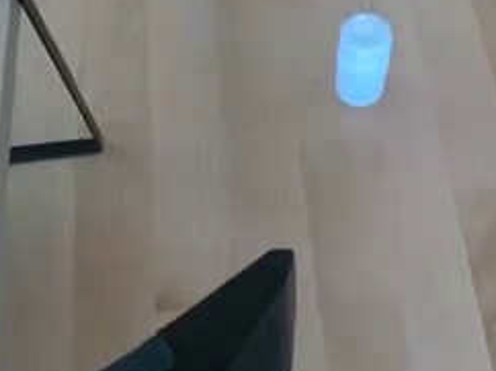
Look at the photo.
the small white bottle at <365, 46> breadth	1.3 inches
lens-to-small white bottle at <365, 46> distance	15.6 inches
